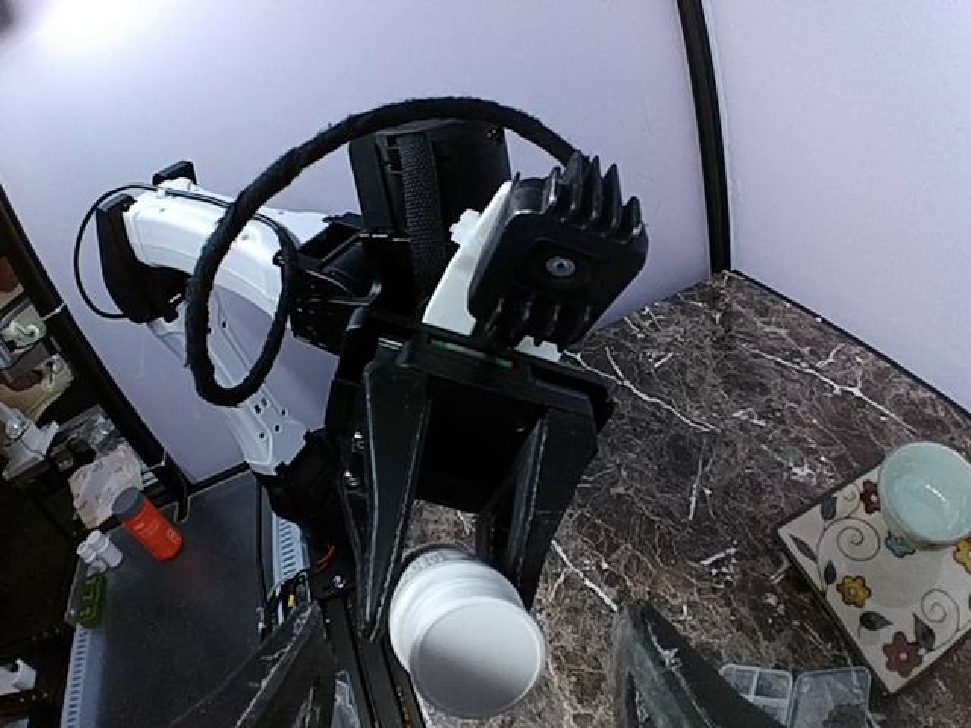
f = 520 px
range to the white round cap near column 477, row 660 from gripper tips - 0.8 cm
